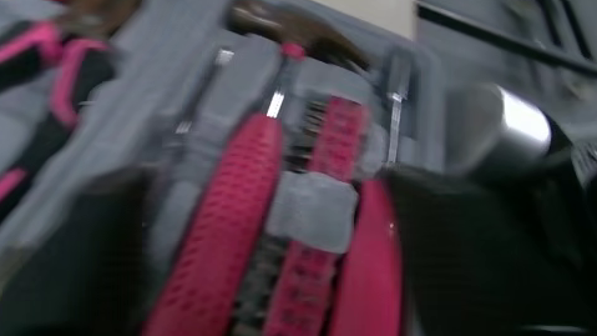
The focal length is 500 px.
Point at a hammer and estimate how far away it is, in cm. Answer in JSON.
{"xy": [289, 28], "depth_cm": 23.5}
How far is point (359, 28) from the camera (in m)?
0.246
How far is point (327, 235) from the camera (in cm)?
16.0
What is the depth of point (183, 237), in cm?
15.9
